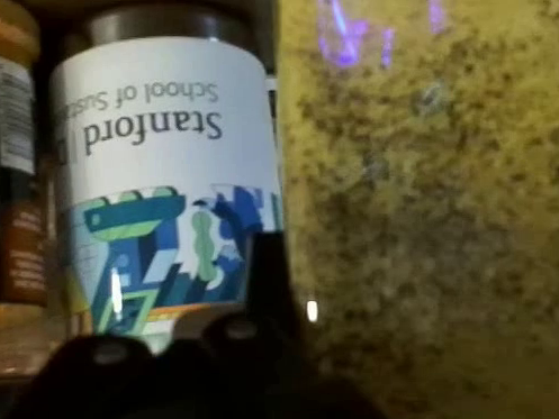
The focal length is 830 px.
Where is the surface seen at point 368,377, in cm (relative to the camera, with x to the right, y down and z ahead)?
(1.4, 2.6, 12.8)

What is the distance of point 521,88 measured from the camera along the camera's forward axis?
13.5 centimetres

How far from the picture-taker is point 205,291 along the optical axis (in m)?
0.243

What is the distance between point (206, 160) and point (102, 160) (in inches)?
1.25

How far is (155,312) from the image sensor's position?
0.785 feet

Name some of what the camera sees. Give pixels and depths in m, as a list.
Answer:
- spice bottle (451, 160): 0.133 m

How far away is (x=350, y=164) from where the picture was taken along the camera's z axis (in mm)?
135

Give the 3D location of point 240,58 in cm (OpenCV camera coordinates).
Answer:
(-1.3, -5.0, 27.6)

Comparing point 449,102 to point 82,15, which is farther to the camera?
point 82,15

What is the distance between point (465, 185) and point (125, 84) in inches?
5.96

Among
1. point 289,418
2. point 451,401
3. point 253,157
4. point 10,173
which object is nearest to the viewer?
point 289,418

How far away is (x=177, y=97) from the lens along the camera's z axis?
257 millimetres

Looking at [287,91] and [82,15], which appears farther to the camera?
[82,15]

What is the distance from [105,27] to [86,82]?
1.9 centimetres

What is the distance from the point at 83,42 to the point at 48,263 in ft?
0.239

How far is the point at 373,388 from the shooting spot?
5.04 inches

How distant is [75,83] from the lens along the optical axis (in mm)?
264

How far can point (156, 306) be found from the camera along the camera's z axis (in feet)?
0.787
